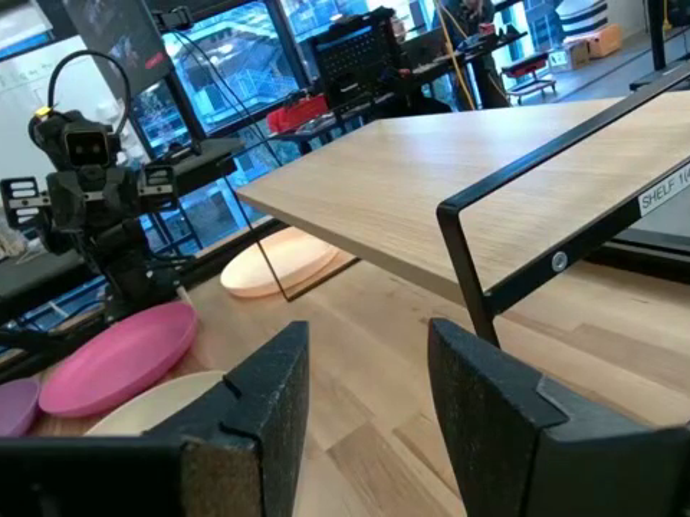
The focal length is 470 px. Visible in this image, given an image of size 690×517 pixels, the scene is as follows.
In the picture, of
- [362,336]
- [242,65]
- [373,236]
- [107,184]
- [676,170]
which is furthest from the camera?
[242,65]

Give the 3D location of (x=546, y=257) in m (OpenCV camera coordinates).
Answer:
(0.075, 0.000, 0.177)

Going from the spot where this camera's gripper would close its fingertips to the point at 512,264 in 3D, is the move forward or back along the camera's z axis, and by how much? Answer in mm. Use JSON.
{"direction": "forward", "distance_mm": 68}

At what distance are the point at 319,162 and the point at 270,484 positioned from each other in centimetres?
42.7

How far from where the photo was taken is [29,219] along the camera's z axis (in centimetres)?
51.3

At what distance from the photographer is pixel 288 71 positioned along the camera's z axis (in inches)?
136.64

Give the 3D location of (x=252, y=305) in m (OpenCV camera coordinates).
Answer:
(-0.119, 0.060, 0.595)

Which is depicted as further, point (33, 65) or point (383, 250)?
point (33, 65)

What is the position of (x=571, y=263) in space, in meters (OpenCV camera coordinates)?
(0.087, 0.002, 0.182)

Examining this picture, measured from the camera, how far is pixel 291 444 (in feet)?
0.261

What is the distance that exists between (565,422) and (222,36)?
364.6 centimetres

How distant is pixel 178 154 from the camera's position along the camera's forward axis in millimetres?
1162

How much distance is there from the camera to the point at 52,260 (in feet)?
3.462

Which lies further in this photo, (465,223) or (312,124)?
(312,124)

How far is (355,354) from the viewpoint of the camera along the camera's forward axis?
42.0 cm

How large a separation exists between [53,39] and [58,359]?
9.843ft

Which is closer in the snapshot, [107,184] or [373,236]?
[373,236]

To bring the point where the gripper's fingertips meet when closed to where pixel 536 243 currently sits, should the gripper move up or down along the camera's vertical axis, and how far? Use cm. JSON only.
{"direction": "up", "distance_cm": 2.4}

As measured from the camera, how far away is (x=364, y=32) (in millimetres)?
2487

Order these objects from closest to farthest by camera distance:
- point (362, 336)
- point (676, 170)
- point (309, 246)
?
point (676, 170)
point (362, 336)
point (309, 246)

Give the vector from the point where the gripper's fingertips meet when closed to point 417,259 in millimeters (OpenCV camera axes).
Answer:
(27, -18, 109)

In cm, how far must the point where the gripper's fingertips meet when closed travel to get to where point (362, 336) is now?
33.7

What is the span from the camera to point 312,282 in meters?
0.589

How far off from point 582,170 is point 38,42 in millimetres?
3528

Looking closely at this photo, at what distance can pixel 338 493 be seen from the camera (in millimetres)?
295

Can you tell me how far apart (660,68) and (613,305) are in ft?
12.346

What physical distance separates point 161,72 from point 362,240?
3.197 ft
